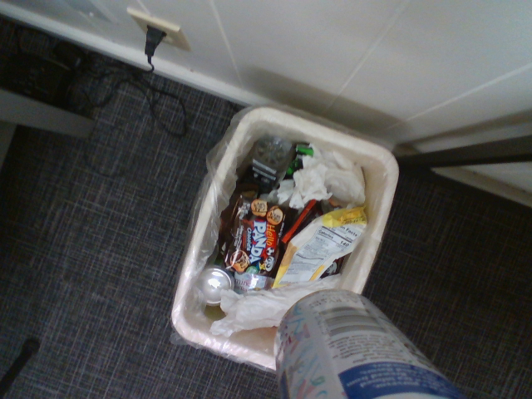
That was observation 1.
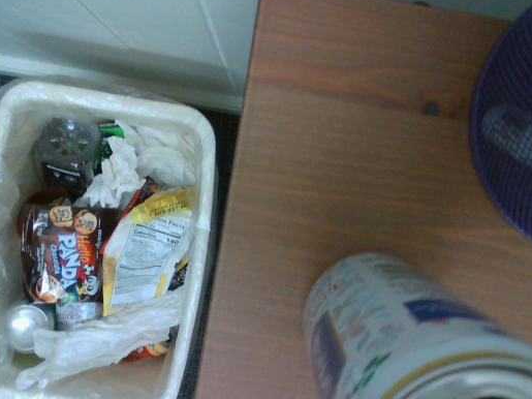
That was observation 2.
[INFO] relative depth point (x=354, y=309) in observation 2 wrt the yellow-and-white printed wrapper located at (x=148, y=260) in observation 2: -48.8 centimetres
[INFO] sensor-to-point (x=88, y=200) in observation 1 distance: 103.5 centimetres
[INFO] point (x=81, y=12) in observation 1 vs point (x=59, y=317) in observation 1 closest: Point (x=81, y=12) in observation 1
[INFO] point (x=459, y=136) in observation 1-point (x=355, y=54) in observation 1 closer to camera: Point (x=355, y=54) in observation 1
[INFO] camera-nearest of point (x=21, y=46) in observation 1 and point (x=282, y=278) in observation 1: Point (x=282, y=278) in observation 1
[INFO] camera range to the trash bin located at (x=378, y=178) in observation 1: 66.2 centimetres
